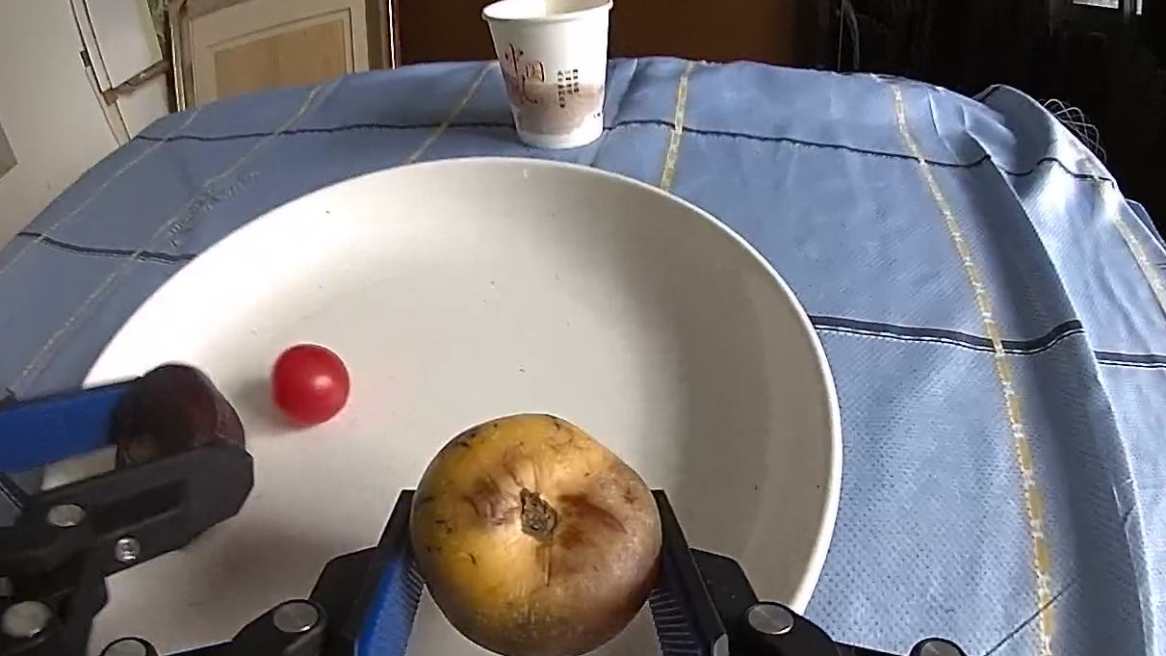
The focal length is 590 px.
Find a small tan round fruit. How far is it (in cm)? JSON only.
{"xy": [533, 532], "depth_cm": 9.2}
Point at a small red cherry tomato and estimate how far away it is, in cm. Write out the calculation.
Location: (309, 380)
Edges: (310, 344), (310, 425)
Apparent size = 425 − 344 = 81 px
Real size ≈ 2.7 cm
Distance from the camera = focal length × real size / apparent size = 590 × 2.7 / 81 = 19.7 cm
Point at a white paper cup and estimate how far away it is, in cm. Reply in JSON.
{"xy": [550, 36], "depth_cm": 28.2}
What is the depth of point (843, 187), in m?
0.280
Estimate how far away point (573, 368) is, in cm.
20.4
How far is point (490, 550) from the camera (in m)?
0.090
